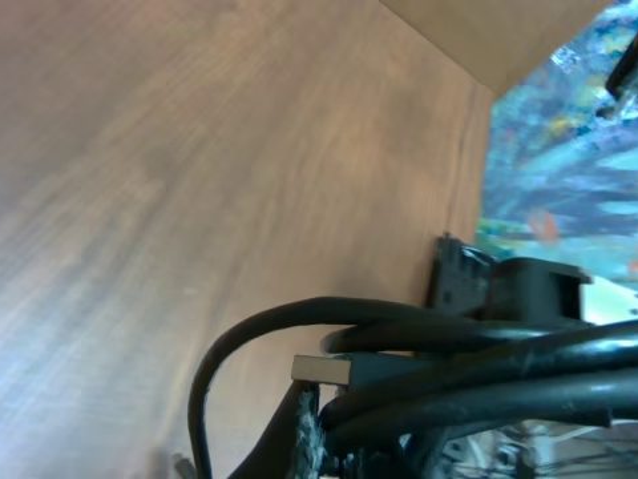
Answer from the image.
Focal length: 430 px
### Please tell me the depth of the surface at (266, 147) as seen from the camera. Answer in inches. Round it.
19 inches

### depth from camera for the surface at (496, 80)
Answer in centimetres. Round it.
77 centimetres

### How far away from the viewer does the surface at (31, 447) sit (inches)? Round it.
11 inches

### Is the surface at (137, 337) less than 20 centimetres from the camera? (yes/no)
no

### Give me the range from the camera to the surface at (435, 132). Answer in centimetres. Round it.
64 centimetres

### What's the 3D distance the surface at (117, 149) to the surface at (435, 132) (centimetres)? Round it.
44 centimetres

